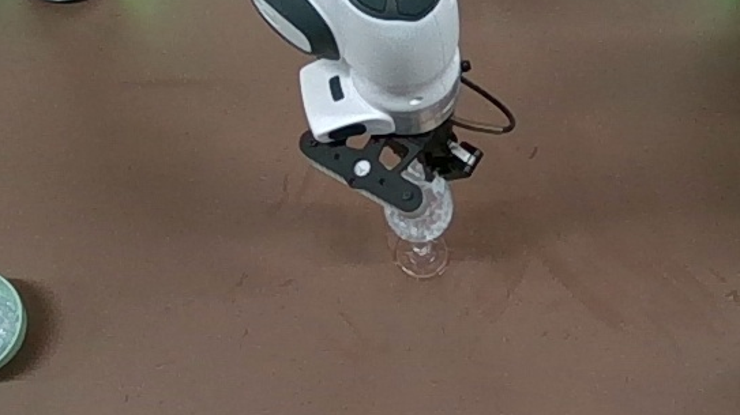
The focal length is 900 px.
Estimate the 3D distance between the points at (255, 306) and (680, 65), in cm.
66.2
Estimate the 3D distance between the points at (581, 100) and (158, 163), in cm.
57.6
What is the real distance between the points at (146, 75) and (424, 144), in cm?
62.6
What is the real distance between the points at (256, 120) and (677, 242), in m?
0.582
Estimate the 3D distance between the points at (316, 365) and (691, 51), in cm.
67.3
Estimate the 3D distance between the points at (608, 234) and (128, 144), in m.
0.649
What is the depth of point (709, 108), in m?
1.212
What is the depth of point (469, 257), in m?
1.143
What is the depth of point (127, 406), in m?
1.089
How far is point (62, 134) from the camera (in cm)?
122.8
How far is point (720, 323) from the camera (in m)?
1.103
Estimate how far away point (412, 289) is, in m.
1.133
